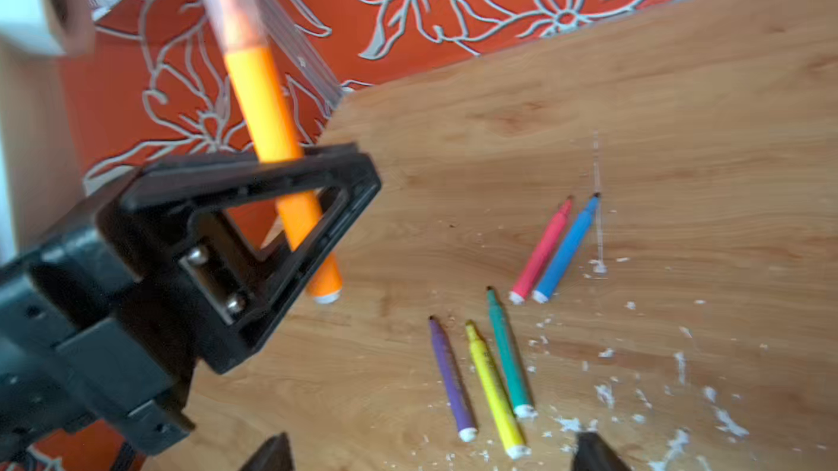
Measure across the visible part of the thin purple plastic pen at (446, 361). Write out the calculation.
Real size ≈ 11.9 cm
Opposite edges: (433, 316), (470, 441)
Size in pixels = √((470 − 433)² + (441 − 316)²) = 130 px
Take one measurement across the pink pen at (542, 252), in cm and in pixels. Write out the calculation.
Real size ≈ 12.1 cm
Opposite edges: (514, 303), (572, 199)
Size in pixels = √((572 − 514)² + (303 − 199)²) = 119 px
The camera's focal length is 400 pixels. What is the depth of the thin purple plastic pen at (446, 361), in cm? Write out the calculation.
Distance from the camera = focal length × real size ÷ size in pixels = 400 × 11.9 ÷ 130 = 36.6 cm
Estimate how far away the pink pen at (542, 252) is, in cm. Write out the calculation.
Distance from the camera = focal length × real size ÷ size in pixels = 400 × 12.1 ÷ 119 = 40.7 cm
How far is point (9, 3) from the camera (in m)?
0.100
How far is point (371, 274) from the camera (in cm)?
51.9
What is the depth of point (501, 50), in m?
0.672
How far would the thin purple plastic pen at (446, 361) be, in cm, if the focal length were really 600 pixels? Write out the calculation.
Distance from the camera = focal length × real size ÷ size in pixels = 600 × 11.9 ÷ 130 = 54.9 cm
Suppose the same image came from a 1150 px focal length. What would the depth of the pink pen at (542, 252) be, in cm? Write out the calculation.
Distance from the camera = focal length × real size ÷ size in pixels = 1150 × 12.1 ÷ 119 = 116.9 cm
